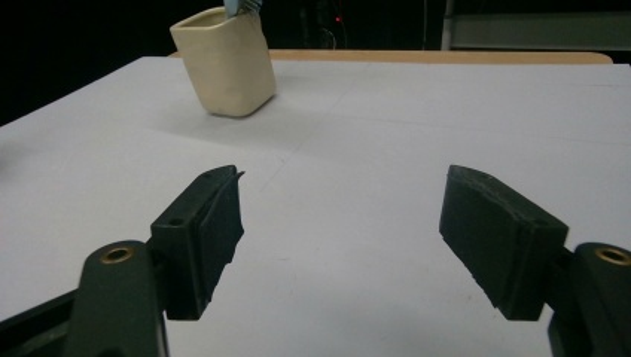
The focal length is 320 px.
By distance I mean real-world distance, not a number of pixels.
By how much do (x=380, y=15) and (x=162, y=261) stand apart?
6.201ft

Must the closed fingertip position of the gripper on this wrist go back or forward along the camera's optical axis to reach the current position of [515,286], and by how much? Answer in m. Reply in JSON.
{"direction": "back", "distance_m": 0.040}

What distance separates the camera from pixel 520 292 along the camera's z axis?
0.235ft

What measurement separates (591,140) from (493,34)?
1.48m

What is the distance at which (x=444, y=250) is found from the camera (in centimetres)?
20.4

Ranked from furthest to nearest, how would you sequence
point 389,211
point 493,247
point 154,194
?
point 154,194
point 389,211
point 493,247

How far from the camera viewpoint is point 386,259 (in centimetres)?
20.7

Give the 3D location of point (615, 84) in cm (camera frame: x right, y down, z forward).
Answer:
(29.1, -9.2, 31.2)

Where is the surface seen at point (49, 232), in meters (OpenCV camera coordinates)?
(-0.236, 0.048, 0.285)

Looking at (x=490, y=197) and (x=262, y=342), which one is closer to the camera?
(x=490, y=197)

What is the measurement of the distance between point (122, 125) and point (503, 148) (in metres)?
0.45

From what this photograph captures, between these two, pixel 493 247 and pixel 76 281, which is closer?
pixel 493 247

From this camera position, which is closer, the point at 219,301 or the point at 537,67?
the point at 219,301

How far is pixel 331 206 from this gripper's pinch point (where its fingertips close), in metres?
0.14

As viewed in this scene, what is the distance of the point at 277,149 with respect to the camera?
12.82 inches

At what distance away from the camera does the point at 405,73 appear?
0.41m

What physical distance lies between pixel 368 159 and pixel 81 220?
26.5cm

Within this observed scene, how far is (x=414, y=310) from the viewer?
0.18m

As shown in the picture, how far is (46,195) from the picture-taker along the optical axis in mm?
332

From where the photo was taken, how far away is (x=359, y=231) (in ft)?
0.75

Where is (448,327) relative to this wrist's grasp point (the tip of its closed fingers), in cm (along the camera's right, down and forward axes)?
(6.1, 7.2, 5.6)

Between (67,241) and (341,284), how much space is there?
238 millimetres

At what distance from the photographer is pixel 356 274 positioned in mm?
202

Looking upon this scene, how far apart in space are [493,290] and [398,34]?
1837 millimetres

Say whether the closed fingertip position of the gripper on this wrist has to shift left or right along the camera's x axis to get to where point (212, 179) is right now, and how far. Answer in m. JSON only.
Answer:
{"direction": "left", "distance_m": 0.038}

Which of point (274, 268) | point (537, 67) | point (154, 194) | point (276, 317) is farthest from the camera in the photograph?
point (537, 67)

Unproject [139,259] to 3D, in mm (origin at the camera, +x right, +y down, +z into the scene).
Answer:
(-35, 16, 64)
